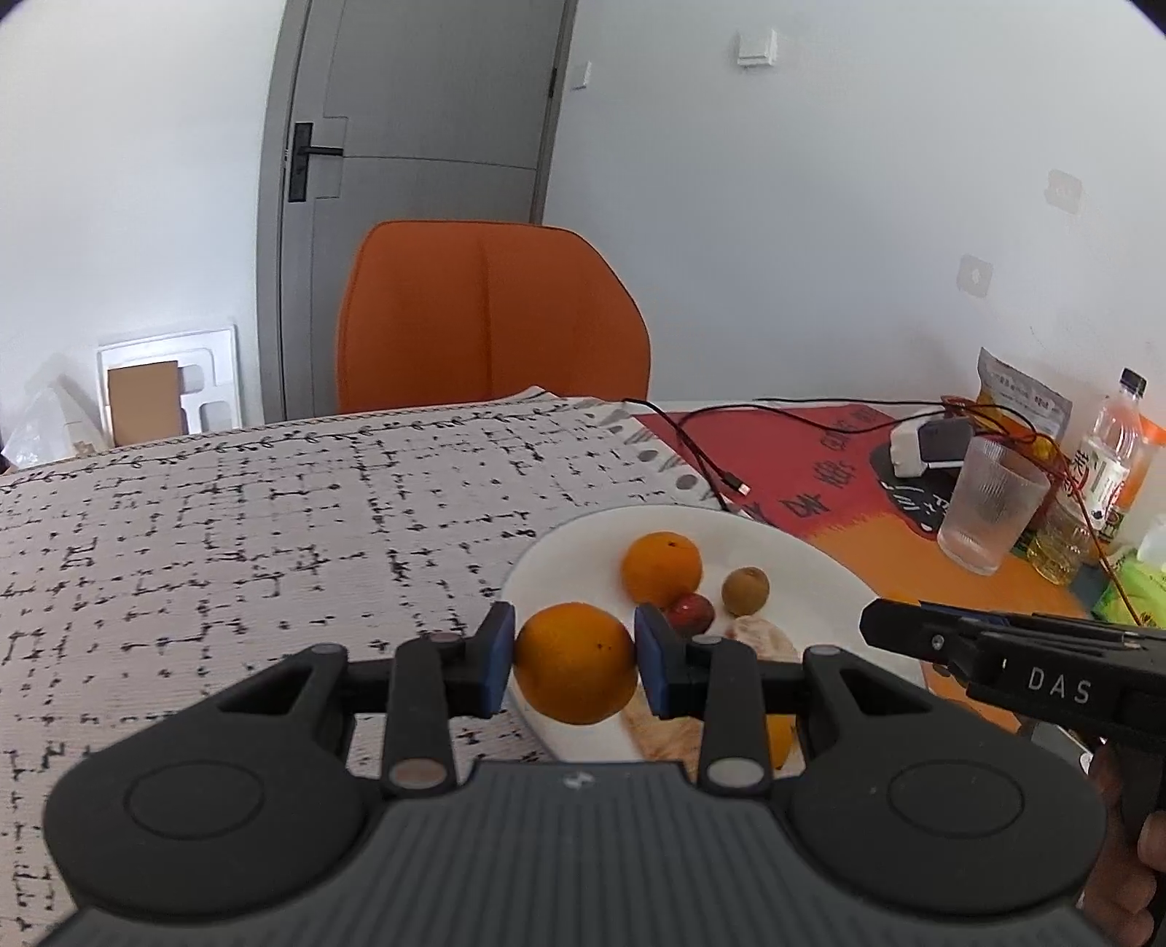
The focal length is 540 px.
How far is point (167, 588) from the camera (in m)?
0.227
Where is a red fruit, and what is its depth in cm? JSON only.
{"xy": [689, 613], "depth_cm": 25.4}
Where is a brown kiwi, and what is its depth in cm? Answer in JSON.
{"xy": [745, 591], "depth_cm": 27.7}
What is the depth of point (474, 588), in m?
0.283
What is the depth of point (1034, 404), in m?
0.467
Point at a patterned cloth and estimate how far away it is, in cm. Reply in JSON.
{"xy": [219, 525], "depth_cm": 28.1}
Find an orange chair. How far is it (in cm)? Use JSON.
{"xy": [489, 321], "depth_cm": 74.6}
